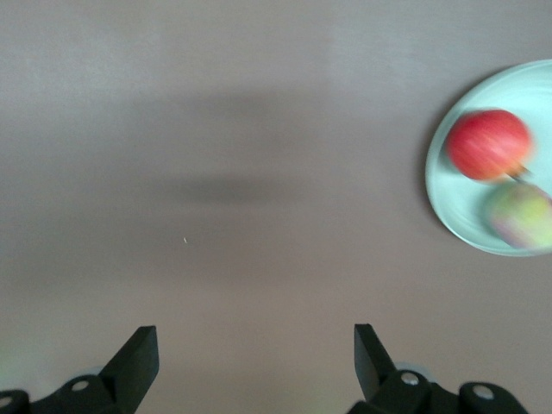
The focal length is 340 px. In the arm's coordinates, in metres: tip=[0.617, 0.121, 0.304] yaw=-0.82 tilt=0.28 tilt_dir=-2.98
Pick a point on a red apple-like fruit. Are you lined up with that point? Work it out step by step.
Red apple-like fruit: at (488, 144)
Spot straight below the gripper: (303, 176)
Gap right in the image: about 0.194 m
Gap up in the image: about 0.056 m
Image right, in the arm's axes = (cos(yaw), sin(yaw)) = (cos(-0.82), sin(-0.82)) = (0.682, -0.731)
Image up, in the arm's axes = (-sin(yaw), cos(yaw)) = (0.731, 0.682)
Move = gap right * image right + gap up * image up = 0.194 * (0.682, -0.731) + 0.056 * (0.731, 0.682) = (0.173, -0.104) m
Target = tip + move = (0.617, 0.121) + (0.173, -0.104) = (0.790, 0.017) m
Distance to move = sqrt(0.173^2 + (-0.104)^2) = 0.202 m
Lined up (within 0.02 m)? 0.202 >= 0.02, so no
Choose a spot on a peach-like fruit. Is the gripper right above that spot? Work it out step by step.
Peach-like fruit: at (520, 216)
Spot straight below the gripper: (303, 176)
Gap right in the image: about 0.244 m
Gap up in the image: about -0.024 m
Image right, in the arm's axes = (cos(yaw), sin(yaw)) = (cos(-0.82), sin(-0.82)) = (0.682, -0.731)
Image up, in the arm's axes = (-sin(yaw), cos(yaw)) = (0.731, 0.682)
Move = gap right * image right + gap up * image up = 0.244 * (0.682, -0.731) + (-0.024) * (0.731, 0.682) = (0.149, -0.195) m
Target = tip + move = (0.617, 0.121) + (0.149, -0.195) = (0.766, -0.074) m
Distance to move = sqrt(0.149^2 + (-0.195)^2) = 0.245 m
Lined up (within 0.02 m)? 0.245 >= 0.02, so no
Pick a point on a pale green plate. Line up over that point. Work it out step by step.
Pale green plate: at (457, 216)
Spot straight below the gripper: (303, 176)
Gap right in the image: about 0.200 m
Gap up in the image: about -0.045 m
Image right, in the arm's axes = (cos(yaw), sin(yaw)) = (cos(-0.82), sin(-0.82)) = (0.682, -0.731)
Image up, in the arm's axes = (-sin(yaw), cos(yaw)) = (0.731, 0.682)
Move = gap right * image right + gap up * image up = 0.200 * (0.682, -0.731) + (-0.045) * (0.731, 0.682) = (0.104, -0.177) m
Target = tip + move = (0.617, 0.121) + (0.104, -0.177) = (0.721, -0.056) m
Distance to move = sqrt(0.104^2 + (-0.177)^2) = 0.205 m
Lined up before moving (within 0.02 m)? 0.205 >= 0.02, so no
